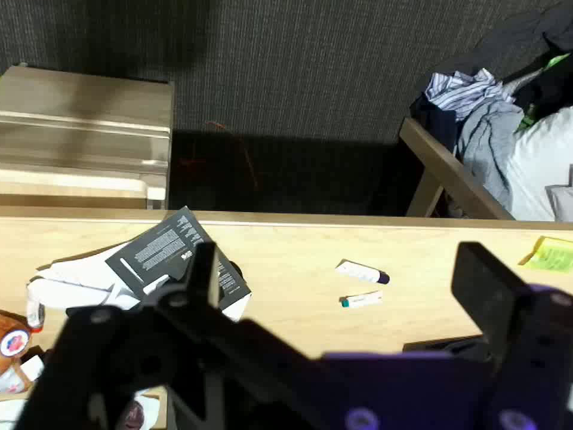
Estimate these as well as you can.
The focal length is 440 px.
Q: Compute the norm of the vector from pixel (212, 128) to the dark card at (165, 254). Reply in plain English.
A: Around 81 cm, point to point.
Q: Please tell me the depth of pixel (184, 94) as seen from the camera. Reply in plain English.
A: I'd say 123 cm.
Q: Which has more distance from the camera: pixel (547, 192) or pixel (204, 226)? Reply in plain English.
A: I think pixel (547, 192).
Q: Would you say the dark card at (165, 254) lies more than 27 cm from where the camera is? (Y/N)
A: Y
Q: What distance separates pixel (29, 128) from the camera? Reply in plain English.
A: Maybe 83 cm.
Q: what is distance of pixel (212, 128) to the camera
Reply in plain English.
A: 131 cm, roughly.
